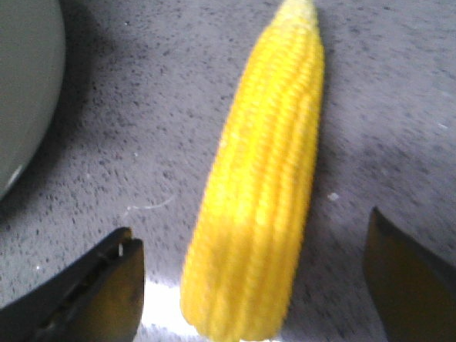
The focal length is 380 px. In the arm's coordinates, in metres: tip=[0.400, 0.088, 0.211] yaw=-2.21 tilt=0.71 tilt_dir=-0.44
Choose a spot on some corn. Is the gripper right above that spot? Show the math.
Corn: pixel (243, 249)
Going straight down, the gripper lands at: (275, 260)
Gap right in the image: about -0.014 m
Gap up in the image: about 0.005 m
Image right, in the arm's axes = (cos(yaw), sin(yaw)) = (cos(-2.21), sin(-2.21)) = (-0.597, -0.803)
Image up, in the arm's axes = (-sin(yaw), cos(yaw)) = (0.803, -0.597)
Move = gap right * image right + gap up * image up = -0.014 * (-0.597, -0.803) + 0.005 * (0.803, -0.597) = (0.012, 0.008) m
Target = tip + move = (0.400, 0.088) + (0.012, 0.008) = (0.412, 0.096) m
Distance to move = sqrt(0.012^2 + 0.008^2) = 0.014 m
Lined up (within 0.02 m)? 0.014 < 0.02, so yes
